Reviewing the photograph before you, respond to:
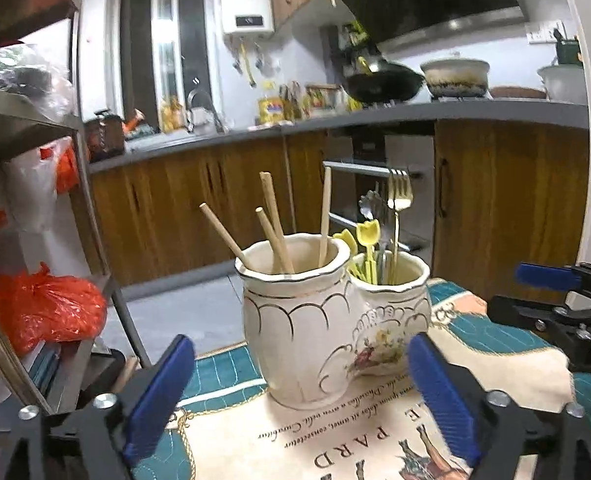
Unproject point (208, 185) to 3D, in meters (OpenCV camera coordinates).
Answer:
(-0.450, -0.289, 1.511)

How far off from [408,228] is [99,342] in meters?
1.034

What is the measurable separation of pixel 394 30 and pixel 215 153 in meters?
1.113

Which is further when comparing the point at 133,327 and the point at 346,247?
the point at 133,327

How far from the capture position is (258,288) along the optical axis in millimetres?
195

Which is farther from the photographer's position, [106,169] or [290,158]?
[290,158]

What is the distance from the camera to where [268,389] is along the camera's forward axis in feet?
0.841

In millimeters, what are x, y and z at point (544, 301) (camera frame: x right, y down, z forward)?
(503, 115, 448)

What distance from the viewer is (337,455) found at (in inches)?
7.13

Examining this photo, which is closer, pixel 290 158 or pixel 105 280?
pixel 105 280

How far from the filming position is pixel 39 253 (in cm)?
82.2

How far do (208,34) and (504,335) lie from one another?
2448mm

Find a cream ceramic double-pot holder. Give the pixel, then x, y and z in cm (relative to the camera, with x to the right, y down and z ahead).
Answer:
(302, 330), at (0.5, 5.9, 19.3)

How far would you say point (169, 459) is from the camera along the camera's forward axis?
17.9 centimetres

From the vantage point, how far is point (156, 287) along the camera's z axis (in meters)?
1.538

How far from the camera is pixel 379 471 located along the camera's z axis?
162 millimetres

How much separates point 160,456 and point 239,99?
83.75 inches

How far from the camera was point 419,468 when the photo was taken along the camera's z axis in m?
0.157
